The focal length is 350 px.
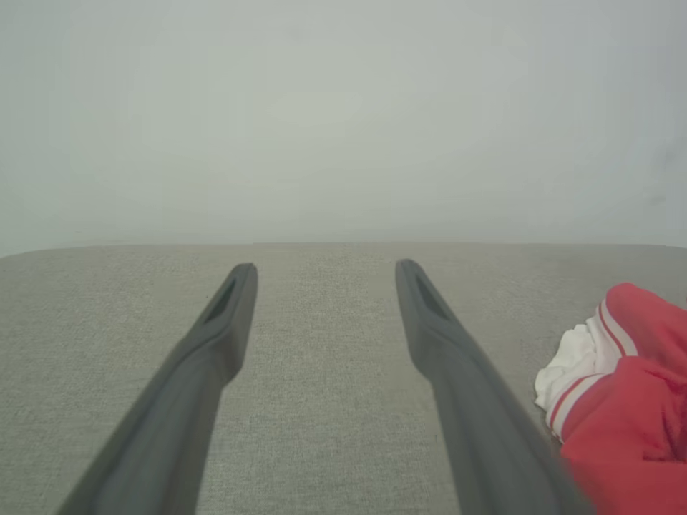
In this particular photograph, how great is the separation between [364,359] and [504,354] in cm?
11.9

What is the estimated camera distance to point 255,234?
631mm

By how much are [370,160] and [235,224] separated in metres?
0.259

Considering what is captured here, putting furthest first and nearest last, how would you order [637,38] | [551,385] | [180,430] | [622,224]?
[622,224], [637,38], [551,385], [180,430]

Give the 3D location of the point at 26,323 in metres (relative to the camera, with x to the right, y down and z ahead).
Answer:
(-0.281, 0.059, 0.302)

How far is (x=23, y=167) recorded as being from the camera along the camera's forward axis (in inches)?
21.01

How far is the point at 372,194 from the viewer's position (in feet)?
2.030

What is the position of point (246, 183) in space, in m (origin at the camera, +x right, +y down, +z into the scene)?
(-0.163, -0.125, 0.585)

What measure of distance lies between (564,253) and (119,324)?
533mm

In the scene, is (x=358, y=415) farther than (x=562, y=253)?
No

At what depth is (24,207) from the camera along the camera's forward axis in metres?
0.566

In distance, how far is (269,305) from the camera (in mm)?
338

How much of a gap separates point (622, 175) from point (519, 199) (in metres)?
0.211

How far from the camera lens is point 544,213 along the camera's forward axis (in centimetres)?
68.1

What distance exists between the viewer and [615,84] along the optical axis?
57.3 cm

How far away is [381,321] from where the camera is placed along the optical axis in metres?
0.324

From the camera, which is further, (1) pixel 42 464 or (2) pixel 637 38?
(2) pixel 637 38

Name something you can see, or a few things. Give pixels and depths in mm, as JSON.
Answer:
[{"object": "garment", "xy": [675, 400], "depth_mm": 193}]
